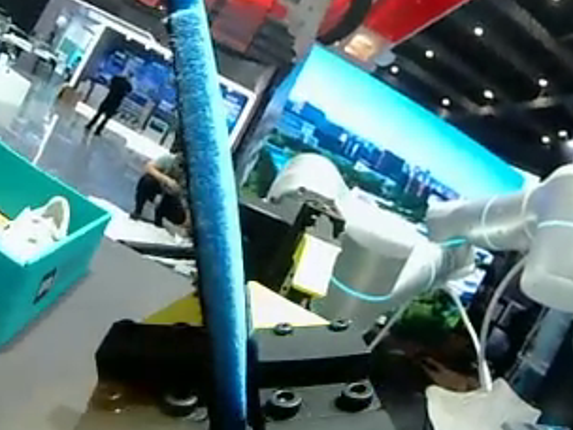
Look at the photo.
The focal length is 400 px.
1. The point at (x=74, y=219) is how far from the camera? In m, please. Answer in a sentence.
From the lens, the point at (x=74, y=219) is about 0.70 m away.
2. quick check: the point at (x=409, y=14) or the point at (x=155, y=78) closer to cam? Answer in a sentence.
Of the point at (x=409, y=14) and the point at (x=155, y=78), nearest the camera position is the point at (x=409, y=14).
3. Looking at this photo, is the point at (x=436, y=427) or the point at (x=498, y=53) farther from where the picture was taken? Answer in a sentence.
When the point at (x=436, y=427) and the point at (x=498, y=53) are compared by camera distance, the farther is the point at (x=498, y=53).
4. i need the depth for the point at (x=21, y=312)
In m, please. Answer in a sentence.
The z-distance from the camera to the point at (x=21, y=312) is 0.42 m.
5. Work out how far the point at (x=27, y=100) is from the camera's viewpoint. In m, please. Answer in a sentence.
Measured from the camera, the point at (x=27, y=100) is 5.00 m away.
